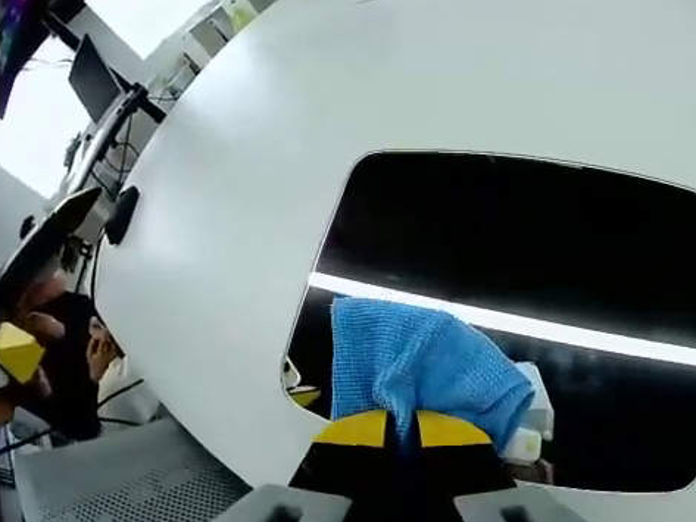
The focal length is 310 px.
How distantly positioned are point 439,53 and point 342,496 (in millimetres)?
303

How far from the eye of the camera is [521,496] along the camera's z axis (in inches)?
1.91

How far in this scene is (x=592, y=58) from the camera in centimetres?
15.3

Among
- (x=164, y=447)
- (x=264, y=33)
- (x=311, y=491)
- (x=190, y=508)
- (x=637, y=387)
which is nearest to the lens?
(x=311, y=491)

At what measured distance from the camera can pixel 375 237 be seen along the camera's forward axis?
0.172 m

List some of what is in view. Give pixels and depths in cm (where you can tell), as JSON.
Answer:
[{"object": "dark rectangular mirror", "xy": [530, 255]}, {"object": "blue cleaning cloth", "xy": [412, 365], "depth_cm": 10.9}]

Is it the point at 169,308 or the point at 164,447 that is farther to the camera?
the point at 169,308

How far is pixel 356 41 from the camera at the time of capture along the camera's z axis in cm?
29.2

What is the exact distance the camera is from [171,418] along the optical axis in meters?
0.202

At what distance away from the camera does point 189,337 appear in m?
0.222

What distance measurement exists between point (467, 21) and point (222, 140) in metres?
0.300

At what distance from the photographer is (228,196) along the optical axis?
0.265 metres

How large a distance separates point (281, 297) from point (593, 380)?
0.176 m

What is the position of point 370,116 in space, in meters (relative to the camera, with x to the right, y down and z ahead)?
(0.015, -0.111, 0.220)

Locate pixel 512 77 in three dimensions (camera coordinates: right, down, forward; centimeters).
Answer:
(11.7, -14.0, 17.7)

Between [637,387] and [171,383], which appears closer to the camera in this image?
[637,387]

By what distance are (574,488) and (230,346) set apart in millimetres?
216

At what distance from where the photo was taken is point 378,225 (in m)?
0.174
